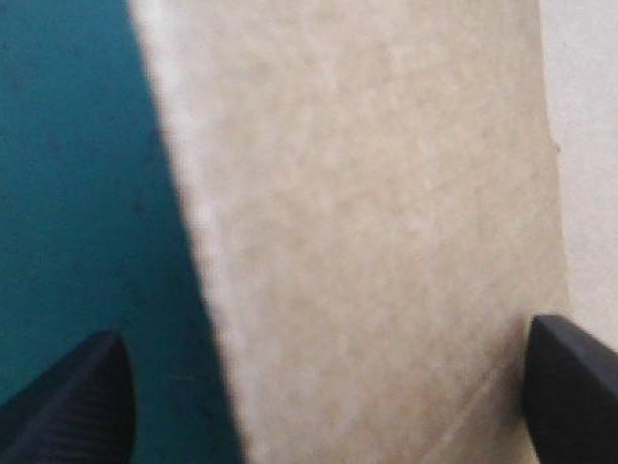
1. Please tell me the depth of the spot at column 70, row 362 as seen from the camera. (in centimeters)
10.4 centimeters
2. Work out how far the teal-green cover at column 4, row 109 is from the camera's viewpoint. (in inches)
6.8 inches
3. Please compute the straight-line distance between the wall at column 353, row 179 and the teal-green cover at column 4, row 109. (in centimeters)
12.7 centimeters
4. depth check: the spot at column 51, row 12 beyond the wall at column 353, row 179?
yes
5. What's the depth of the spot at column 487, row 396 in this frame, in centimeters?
11.3 centimeters
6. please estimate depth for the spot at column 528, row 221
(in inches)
5.5 inches
